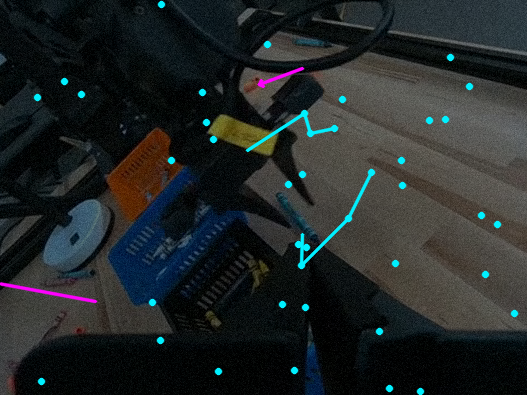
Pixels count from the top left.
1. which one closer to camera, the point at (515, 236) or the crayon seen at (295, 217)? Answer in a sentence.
The point at (515, 236) is in front.
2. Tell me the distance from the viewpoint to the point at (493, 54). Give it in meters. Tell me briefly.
Roughly 0.348 m from the viewpoint.
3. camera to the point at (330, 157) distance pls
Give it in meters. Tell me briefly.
Roughly 0.412 m.
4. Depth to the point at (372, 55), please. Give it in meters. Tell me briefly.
Roughly 0.476 m from the viewpoint.
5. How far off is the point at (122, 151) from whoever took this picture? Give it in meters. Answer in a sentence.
It's roughly 0.661 m from the lens.
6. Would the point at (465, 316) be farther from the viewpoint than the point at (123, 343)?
yes
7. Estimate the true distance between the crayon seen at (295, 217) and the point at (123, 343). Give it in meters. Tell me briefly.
Around 0.352 m.
